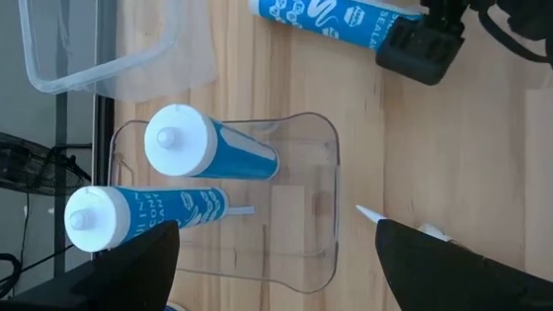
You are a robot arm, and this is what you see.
[request] To drag a cursor across this photo from the blue-and-white tube seen at (355, 21) to the white-capped blue cylinder seen at (197, 148), which way would you move the mouse, right or left?
[reply] left
[request] To make 'the blue-and-white tube seen at (355, 21) is ___ the camera than the white-capped blue cylinder seen at (197, 148)' false, which would you put in the blank, farther from or closer to?
[reply] closer to
[request] Suppose a depth-based mist overlay is applied to the picture. Which of the blue-and-white tube seen at (355, 21) or the white-capped blue cylinder seen at (197, 148) would be hidden more by the mist?
[reply] the blue-and-white tube
[request] If the white-capped blue cylinder seen at (197, 148) is nudged a bit to the left in the camera view, does the horizontal gap between it and the blue-and-white tube seen at (355, 21) shrink?
[reply] no
